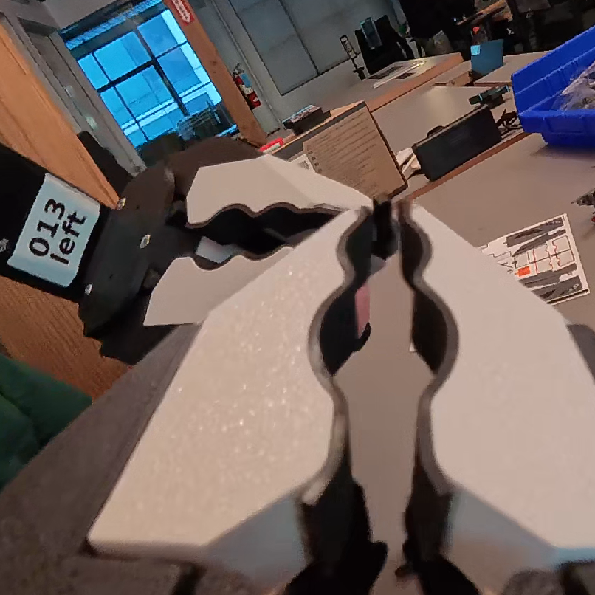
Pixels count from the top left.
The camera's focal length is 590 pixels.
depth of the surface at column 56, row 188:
10 inches
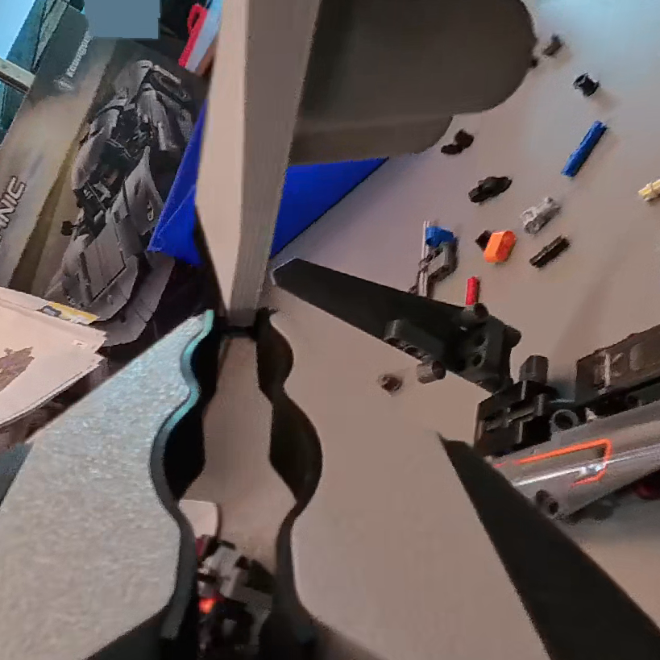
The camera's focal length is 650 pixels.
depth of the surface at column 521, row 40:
5 inches
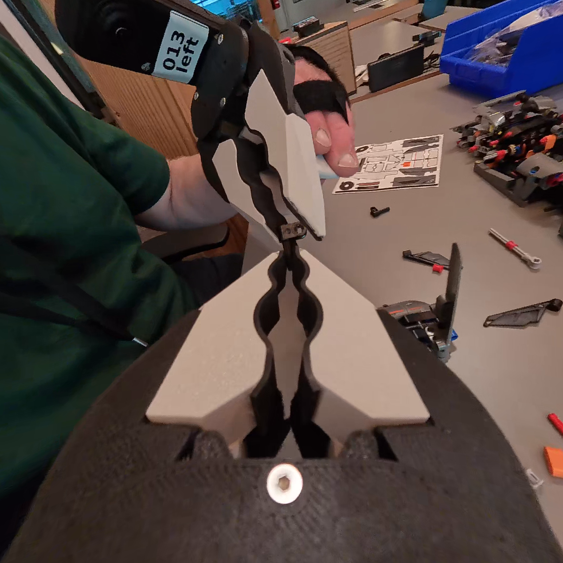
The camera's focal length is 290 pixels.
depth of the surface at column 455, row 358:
9 inches
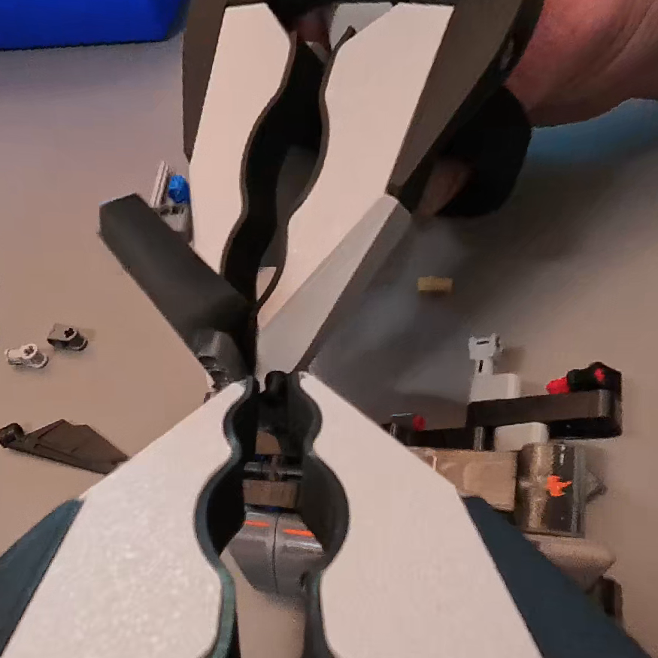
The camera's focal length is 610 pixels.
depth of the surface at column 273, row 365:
6 inches
